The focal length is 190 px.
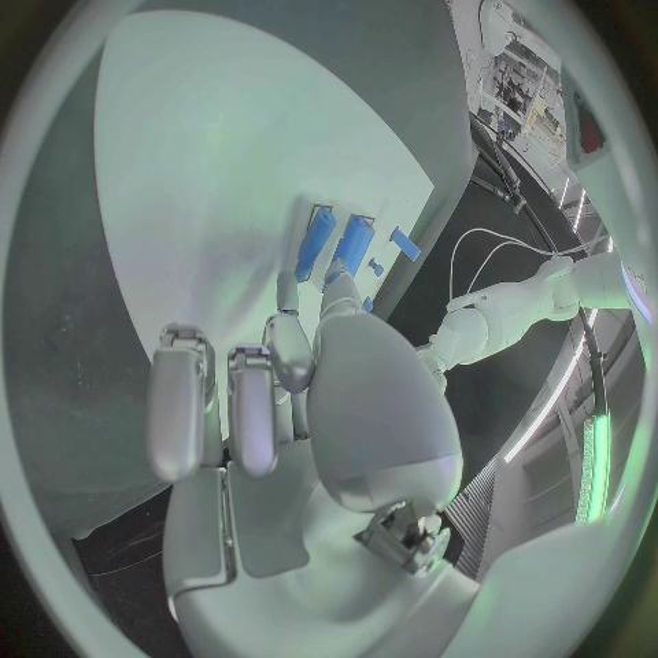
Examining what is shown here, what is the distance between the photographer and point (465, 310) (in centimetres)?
29.8

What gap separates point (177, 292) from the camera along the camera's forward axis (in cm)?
8.7

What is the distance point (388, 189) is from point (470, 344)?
275 mm

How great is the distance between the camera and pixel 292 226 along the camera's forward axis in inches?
4.84

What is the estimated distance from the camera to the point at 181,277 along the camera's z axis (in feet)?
0.279

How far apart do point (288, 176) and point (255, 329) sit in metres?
0.112

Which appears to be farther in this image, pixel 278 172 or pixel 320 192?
pixel 320 192

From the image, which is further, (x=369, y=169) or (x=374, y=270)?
(x=374, y=270)

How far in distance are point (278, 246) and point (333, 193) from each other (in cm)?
5.4

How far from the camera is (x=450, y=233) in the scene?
0.579m

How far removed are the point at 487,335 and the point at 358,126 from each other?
0.355 meters

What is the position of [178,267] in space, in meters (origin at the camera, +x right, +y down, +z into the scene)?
(-0.078, -0.026, 0.080)

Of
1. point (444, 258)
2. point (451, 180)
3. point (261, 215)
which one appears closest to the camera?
point (261, 215)

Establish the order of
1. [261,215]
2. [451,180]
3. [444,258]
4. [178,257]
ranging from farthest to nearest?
[444,258] → [451,180] → [261,215] → [178,257]

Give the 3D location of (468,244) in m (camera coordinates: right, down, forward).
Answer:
(0.554, -0.254, 0.548)

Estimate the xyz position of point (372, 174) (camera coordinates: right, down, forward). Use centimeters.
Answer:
(4.4, -11.0, 14.1)

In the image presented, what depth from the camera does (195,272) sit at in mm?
90

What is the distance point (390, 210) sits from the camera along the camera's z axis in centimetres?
20.0

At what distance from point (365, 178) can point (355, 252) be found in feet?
0.183

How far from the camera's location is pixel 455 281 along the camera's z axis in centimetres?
61.0

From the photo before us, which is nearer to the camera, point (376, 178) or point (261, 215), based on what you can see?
point (261, 215)

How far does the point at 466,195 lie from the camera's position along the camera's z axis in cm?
50.2

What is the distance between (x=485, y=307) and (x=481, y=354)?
0.246 feet
